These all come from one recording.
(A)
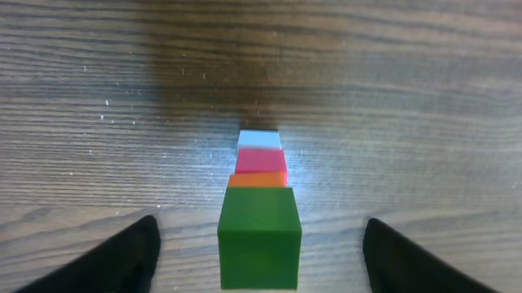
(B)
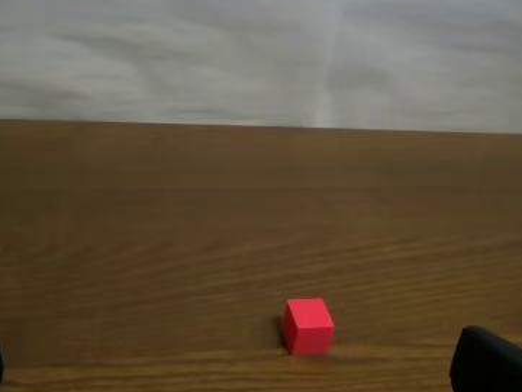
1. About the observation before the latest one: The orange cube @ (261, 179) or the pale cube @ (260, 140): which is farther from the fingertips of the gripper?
The pale cube.
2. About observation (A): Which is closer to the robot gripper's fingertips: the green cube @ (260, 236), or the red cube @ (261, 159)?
The green cube.
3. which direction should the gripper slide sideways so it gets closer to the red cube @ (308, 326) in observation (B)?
Right.
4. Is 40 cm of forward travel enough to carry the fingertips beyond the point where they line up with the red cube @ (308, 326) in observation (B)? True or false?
True.
